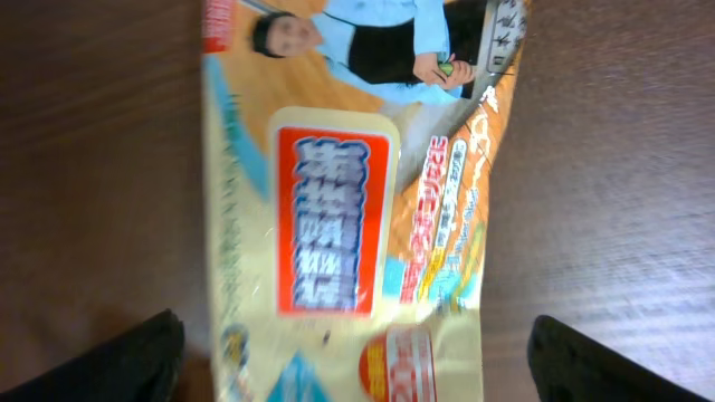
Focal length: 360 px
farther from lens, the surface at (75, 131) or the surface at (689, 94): surface at (75, 131)
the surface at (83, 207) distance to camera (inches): 7.9
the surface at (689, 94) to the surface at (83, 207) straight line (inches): 11.7
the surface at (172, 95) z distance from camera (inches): 7.0
